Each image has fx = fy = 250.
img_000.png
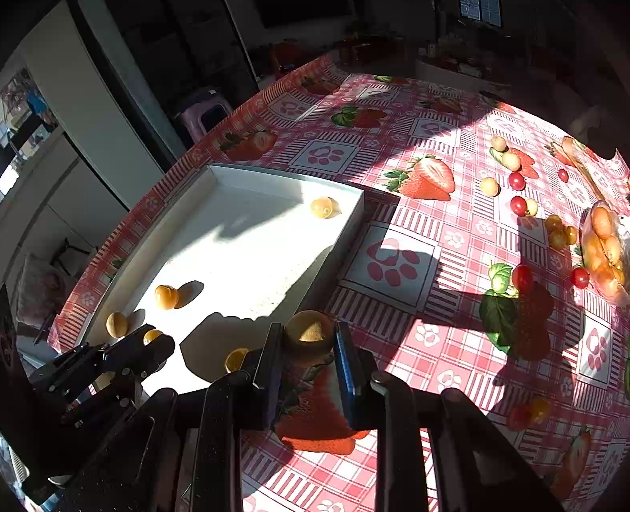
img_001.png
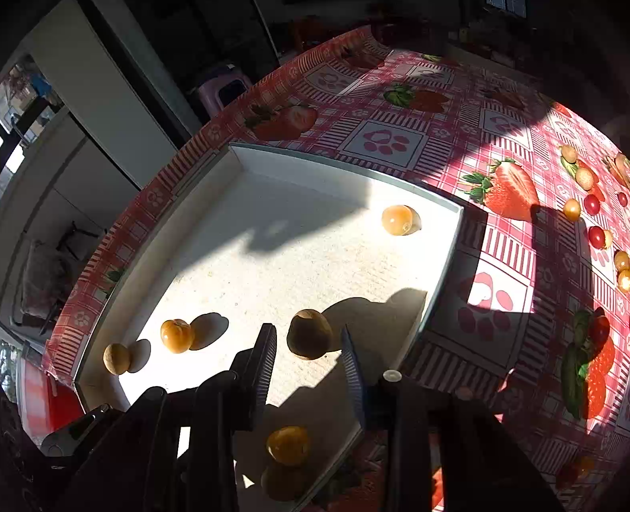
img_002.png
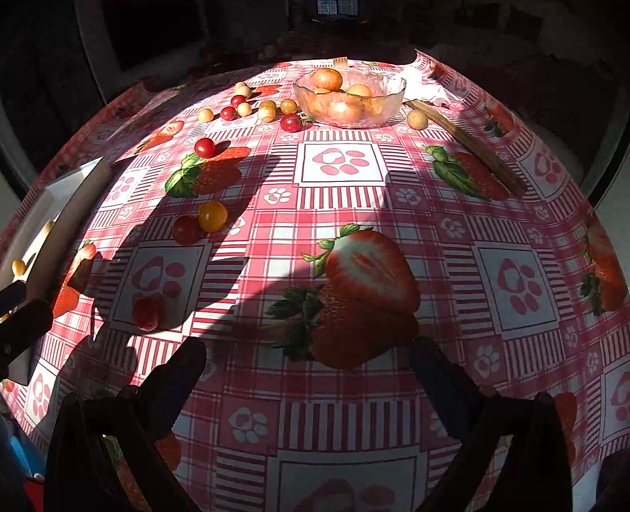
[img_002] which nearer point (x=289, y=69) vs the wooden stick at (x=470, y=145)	the wooden stick at (x=470, y=145)
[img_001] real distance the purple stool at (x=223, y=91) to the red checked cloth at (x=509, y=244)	54.5 inches
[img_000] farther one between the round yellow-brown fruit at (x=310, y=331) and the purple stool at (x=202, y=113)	the purple stool
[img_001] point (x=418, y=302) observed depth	5.6 inches
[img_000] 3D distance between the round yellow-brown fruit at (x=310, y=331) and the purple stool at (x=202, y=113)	56.8 inches
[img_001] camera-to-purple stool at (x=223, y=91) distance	40.2 inches
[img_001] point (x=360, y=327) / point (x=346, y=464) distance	3.4 inches
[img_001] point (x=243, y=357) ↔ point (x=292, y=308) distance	2.6 inches
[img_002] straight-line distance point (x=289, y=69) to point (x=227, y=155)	16.2 inches
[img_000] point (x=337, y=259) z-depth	7.7 inches
